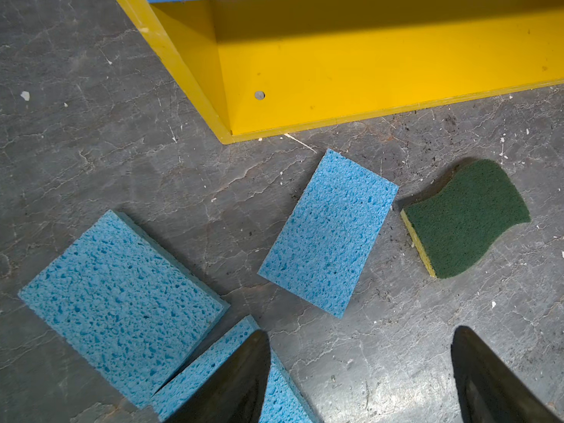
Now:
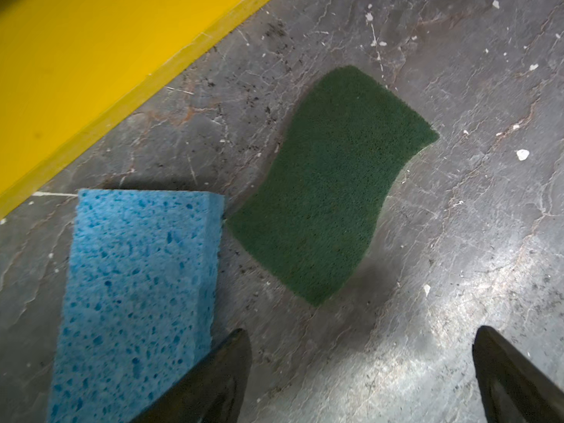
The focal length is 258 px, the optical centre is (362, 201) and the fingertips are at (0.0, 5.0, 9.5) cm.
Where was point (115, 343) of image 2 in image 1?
[318, 242]
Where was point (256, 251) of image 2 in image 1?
[422, 231]
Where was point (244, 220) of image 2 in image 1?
[419, 211]
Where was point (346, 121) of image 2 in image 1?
[488, 189]
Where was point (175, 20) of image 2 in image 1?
[405, 89]
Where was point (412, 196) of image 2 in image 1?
[499, 247]
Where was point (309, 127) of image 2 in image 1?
[468, 181]
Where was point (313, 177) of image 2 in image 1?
[464, 208]
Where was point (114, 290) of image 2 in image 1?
[328, 212]
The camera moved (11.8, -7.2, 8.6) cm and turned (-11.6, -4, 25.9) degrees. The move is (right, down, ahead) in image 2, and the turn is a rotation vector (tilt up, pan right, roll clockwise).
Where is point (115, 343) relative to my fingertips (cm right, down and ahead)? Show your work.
In image 1: (318, 242)
Lens distortion: small
Without the rotation = (318, 242) rotated by (11.6, 4, -25.9) degrees = (347, 202)
Parallax in x = 347 − 115 = 232 px
Pixels from centre = 347 − 362 = -15 px
Depth = (focal length × move right − pixels from centre × move ahead) / parallax = (258 × 11.8 − (-15) × 8.6) / 232 = (3044.4 − (-129)) / 232 = 3173.4 / 232 = 13.7 cm
Right of the camera ≈ -13.1 cm
Down from the camera ≈ 7.1 cm
Offset = (right, down, depth) − fingertips = (-13.1, 7.1, 13.7) − (0.0, 5.0, 9.5) = (-13.1, 2.1, 4.2) cm
Would closing now pinch that exact spot? no
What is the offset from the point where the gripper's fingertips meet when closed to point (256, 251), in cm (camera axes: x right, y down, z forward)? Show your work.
In image 1: (422, 231)
Lens distortion: small
Without the rotation = (422, 231) rotated by (11.6, 4, -25.9) degrees = (437, 146)
Parallax in x = 437 − 256 = 181 px
Pixels from centre = 437 − 362 = 75 px
Depth = (focal length × move right − pixels from centre × move ahead) / parallax = (258 × 11.8 − 75 × 8.6) / 181 = (3044.4 − 645) / 181 = 2399.4 / 181 = 13.3 cm
Right of the camera ≈ -5.5 cm
Down from the camera ≈ 2.4 cm
Offset = (right, down, depth) − fingertips = (-5.5, 2.4, 13.3) − (0.0, 5.0, 9.5) = (-5.5, -2.6, 3.8) cm
Would closing now pinch that exact spot? no
